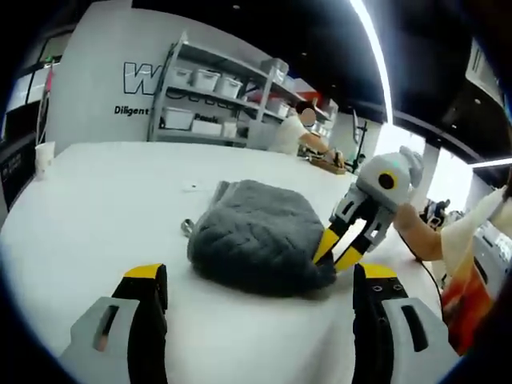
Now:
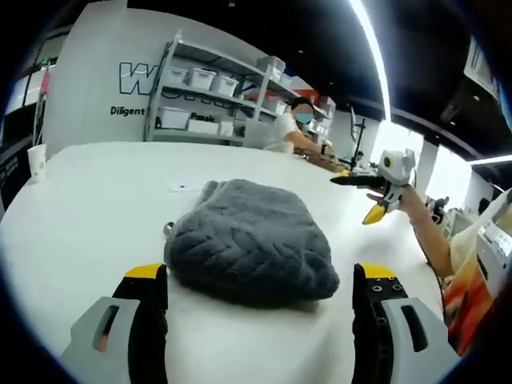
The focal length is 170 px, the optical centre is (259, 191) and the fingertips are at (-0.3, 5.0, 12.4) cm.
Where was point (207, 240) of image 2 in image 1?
[228, 234]
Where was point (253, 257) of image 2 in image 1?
[269, 250]
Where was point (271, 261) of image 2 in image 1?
[285, 253]
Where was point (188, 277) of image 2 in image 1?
[209, 268]
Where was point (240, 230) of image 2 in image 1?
[257, 224]
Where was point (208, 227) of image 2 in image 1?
[228, 222]
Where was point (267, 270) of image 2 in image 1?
[282, 261]
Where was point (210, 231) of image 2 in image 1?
[230, 226]
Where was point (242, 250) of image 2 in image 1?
[260, 243]
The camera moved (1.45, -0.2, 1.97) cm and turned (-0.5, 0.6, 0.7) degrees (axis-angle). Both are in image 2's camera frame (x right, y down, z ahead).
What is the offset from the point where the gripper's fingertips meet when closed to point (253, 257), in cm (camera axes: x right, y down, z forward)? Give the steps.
In image 1: (269, 250)
Lens distortion: too large to triangulate
Depth by eye ≈ 13.8 cm
Right of the camera ≈ -0.5 cm
Down from the camera ≈ 5.7 cm
Offset = (right, down, depth) − fingertips = (-0.5, 5.7, 13.8) − (-0.3, 5.0, 12.4) = (-0.2, 0.7, 1.4) cm
Between the fingers? maybe
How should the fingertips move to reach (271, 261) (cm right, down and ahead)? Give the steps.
In image 1: (285, 253)
Lens distortion: too large to triangulate
Depth by eye ≈ 13.9 cm
Right of the camera ≈ 1.1 cm
Down from the camera ≈ 6.1 cm
Offset = (right, down, depth) − fingertips = (1.1, 6.1, 13.9) − (-0.3, 5.0, 12.4) = (1.4, 1.1, 1.5) cm
Between the fingers? maybe
